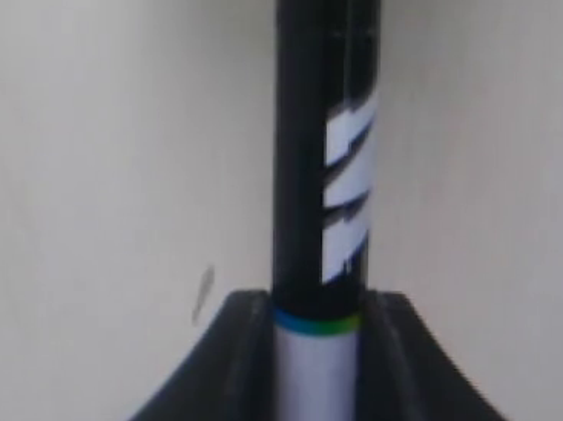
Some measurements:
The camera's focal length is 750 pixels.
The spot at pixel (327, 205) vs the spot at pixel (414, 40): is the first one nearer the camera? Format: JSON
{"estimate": true}
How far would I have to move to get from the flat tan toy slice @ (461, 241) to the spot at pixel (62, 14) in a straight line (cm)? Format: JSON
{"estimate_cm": null}
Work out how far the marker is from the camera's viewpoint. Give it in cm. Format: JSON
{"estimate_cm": 9.2}
